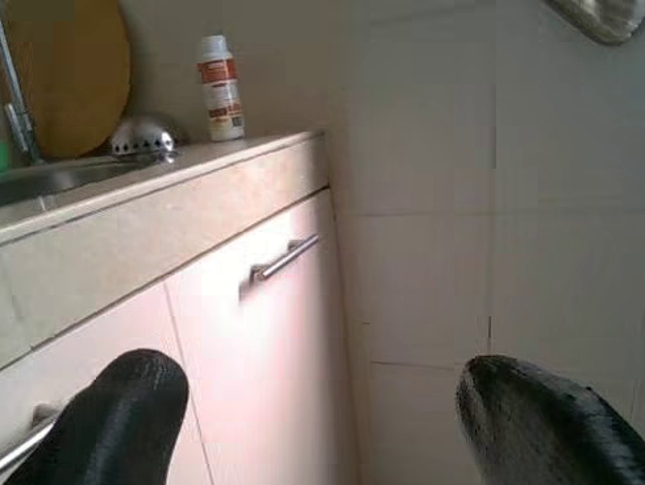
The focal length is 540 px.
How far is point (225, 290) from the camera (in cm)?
54.1
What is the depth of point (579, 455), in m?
0.066
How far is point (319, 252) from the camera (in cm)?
73.0
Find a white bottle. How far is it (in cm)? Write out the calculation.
Pixel: (216, 66)
Edges: (202, 90), (237, 84)
Size in pixels = sqrt((237 - 202)^2 + (90 - 84)^2) = 36 px
Actual size: about 4.8 cm
Distance from the camera = focal length * actual size / size in pixels = 540 * 4.8 / 36 = 72.0 cm
